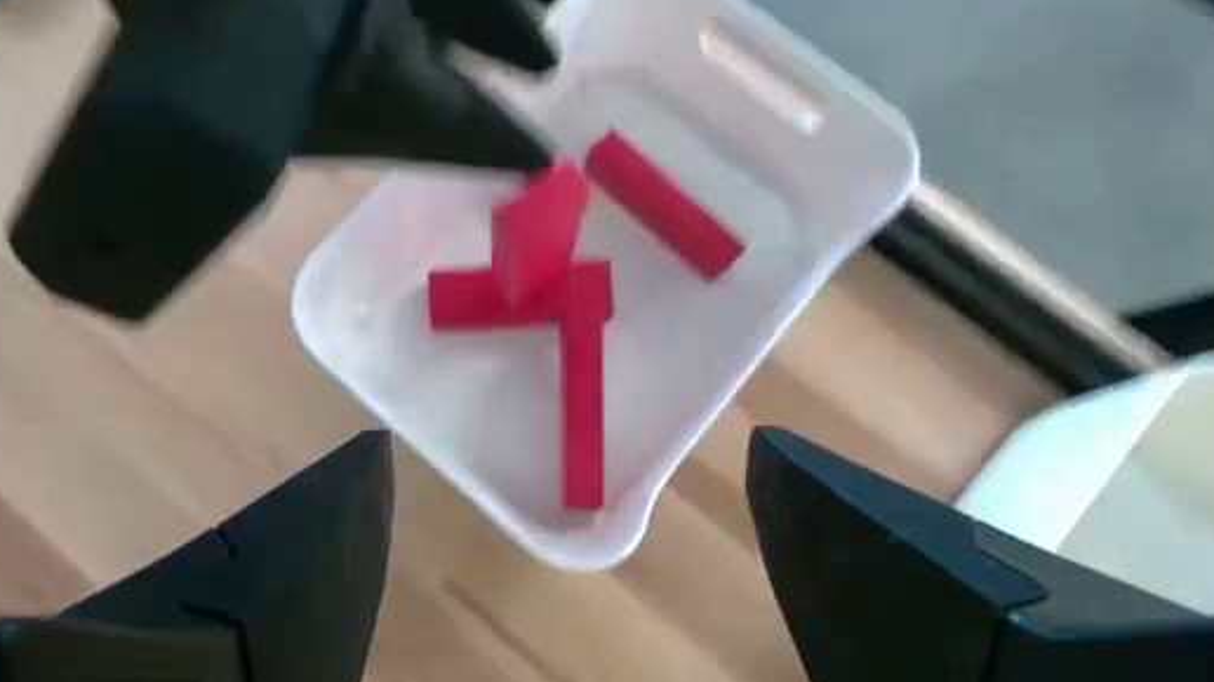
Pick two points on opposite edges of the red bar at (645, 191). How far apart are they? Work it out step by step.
Real size ≈ 7.6 cm
Edge pixels: (594, 146), (728, 264)
Size in the image = √((728 - 594)² + (264 - 146)²) = 179 px
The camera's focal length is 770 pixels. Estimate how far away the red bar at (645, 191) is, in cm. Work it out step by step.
Distance = focal length × real size / size in the image = 770 × 7.6 / 179 = 32.7 cm
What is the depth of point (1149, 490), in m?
0.32
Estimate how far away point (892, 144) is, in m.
0.27
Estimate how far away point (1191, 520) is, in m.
0.32
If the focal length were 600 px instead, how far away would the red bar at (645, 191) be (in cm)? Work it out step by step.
Distance = focal length × real size / size in the image = 600 × 7.6 / 179 = 25.5 cm
